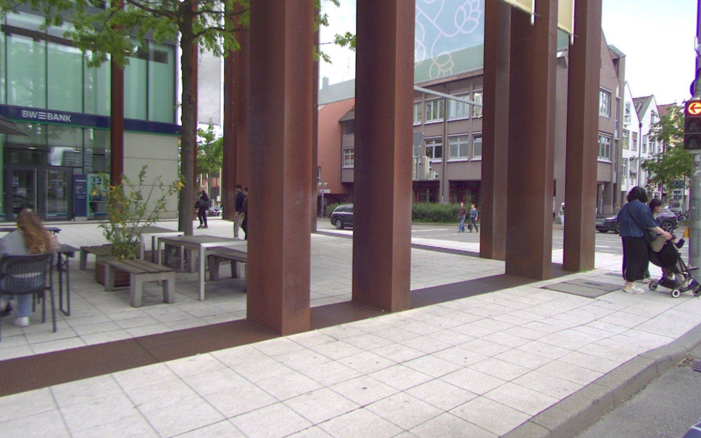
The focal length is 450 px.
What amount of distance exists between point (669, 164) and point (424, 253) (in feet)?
111

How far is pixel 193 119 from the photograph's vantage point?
10.7 m

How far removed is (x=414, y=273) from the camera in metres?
8.48

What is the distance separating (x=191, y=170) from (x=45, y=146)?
14867mm

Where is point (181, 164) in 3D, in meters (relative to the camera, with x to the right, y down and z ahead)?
(-3.95, -1.23, 10.50)

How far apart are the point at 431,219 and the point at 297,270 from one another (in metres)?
27.9

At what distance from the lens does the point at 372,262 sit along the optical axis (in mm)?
5920

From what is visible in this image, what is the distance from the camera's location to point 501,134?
425 inches

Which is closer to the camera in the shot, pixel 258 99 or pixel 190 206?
pixel 258 99

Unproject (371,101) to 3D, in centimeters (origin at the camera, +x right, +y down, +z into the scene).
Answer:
(28, -148, 586)

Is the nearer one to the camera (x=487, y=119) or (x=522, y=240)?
(x=522, y=240)

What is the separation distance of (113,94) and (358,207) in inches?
655

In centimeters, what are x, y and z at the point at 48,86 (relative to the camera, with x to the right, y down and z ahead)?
(-1305, -552, 1914)

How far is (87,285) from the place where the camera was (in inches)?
276

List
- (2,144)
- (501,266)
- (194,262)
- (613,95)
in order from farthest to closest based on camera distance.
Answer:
1. (613,95)
2. (2,144)
3. (501,266)
4. (194,262)

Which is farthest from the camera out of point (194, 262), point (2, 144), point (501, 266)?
point (2, 144)

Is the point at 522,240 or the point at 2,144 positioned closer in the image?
the point at 522,240

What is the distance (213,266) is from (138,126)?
15.9 m

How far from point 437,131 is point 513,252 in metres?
34.1

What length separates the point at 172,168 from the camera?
72.6 ft

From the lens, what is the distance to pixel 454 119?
1574 inches

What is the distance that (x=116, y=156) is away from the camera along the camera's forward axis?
1872 cm

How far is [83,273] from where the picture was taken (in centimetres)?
817
